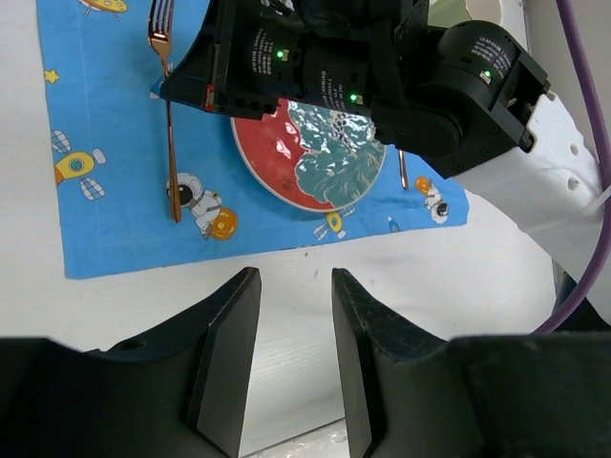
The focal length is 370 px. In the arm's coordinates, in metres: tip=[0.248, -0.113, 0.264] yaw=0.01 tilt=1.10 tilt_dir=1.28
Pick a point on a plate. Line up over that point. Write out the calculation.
Plate: pixel (317, 156)
Where the gripper would land: (172, 280)
Error right in the image ≈ 0.160 m
Error up in the image ≈ 0.148 m
Image right, in the arm's axes = (cos(yaw), sin(yaw)) = (cos(0.01), sin(0.01)) = (1.000, 0.010)
Image up, in the arm's axes = (-sin(yaw), cos(yaw)) = (-0.010, 1.000)
Move = error right × image right + error up × image up = 0.160 × (1.000, 0.010) + 0.148 × (-0.010, 1.000) = (0.159, 0.150) m
New position = tip + move = (0.248, -0.113) + (0.159, 0.150) = (0.407, 0.037) m
Distance to move = √(0.159² + 0.150²) = 0.219 m
Lined up before moving (within 0.02 m)? 0.219 ≥ 0.02, so no
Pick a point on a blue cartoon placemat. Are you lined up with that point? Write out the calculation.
Blue cartoon placemat: pixel (102, 69)
Where the gripper would land: (172, 280)
Error right in the image ≈ -0.073 m
Error up in the image ≈ 0.197 m
Image right, in the arm's axes = (cos(yaw), sin(yaw)) = (cos(0.01), sin(0.01)) = (1.000, 0.010)
Image up, in the arm's axes = (-sin(yaw), cos(yaw)) = (-0.010, 1.000)
Move = error right × image right + error up × image up = -0.073 × (1.000, 0.010) + 0.197 × (-0.010, 1.000) = (-0.075, 0.196) m
New position = tip + move = (0.248, -0.113) + (-0.075, 0.196) = (0.173, 0.083) m
Distance to move = √((-0.075)² + 0.196²) = 0.210 m
Lined up (within 0.02 m)? 0.210 ≥ 0.02, so no
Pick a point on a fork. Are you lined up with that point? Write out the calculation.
Fork: pixel (159, 42)
Where the gripper would land: (172, 280)
Error right in the image ≈ -0.029 m
Error up in the image ≈ 0.216 m
Image right, in the arm's axes = (cos(yaw), sin(yaw)) = (cos(0.01), sin(0.01)) = (1.000, 0.010)
Image up, in the arm's axes = (-sin(yaw), cos(yaw)) = (-0.010, 1.000)
Move = error right × image right + error up × image up = -0.029 × (1.000, 0.010) + 0.216 × (-0.010, 1.000) = (-0.031, 0.216) m
New position = tip + move = (0.248, -0.113) + (-0.031, 0.216) = (0.217, 0.103) m
Distance to move = √((-0.031)² + 0.216²) = 0.218 m
Lined up (within 0.02 m)? 0.218 ≥ 0.02, so no
